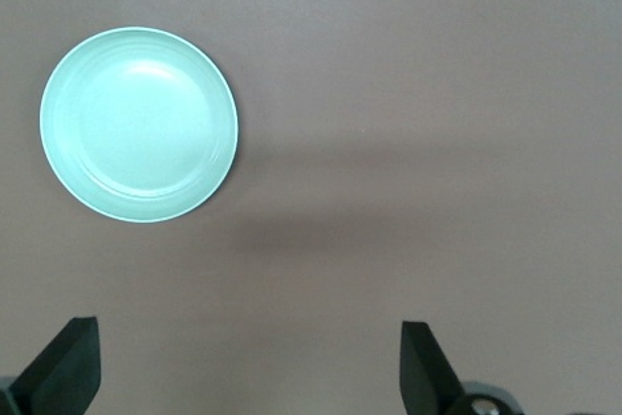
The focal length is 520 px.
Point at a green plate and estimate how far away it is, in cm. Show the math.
Location: (139, 123)
Endpoints: (40, 124), (238, 124)
Apparent span = 238 - 40 = 198 px
Real span ~ 19.8 cm
Depth = focal length * real span / apparent span = 520 * 19.8 / 198 = 52.0 cm
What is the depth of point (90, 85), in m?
0.525
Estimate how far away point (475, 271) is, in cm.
56.7
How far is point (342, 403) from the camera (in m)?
0.595
